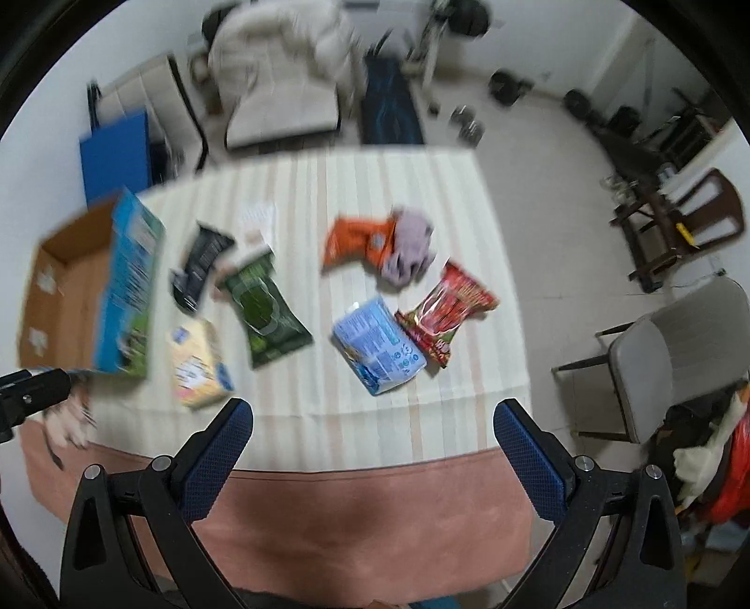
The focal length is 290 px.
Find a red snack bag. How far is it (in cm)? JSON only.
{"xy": [446, 312], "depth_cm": 33.9}
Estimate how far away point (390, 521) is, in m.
0.299
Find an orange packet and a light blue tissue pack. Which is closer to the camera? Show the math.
Orange packet: at (359, 241), depth ≈ 35.2 cm
Light blue tissue pack: at (380, 345), depth ≈ 31.8 cm
Depths: 31.8 < 35.2
Answer: light blue tissue pack
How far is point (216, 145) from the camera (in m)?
1.158
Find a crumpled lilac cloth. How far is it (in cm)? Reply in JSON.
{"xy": [408, 248], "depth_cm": 34.0}
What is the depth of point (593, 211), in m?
1.287
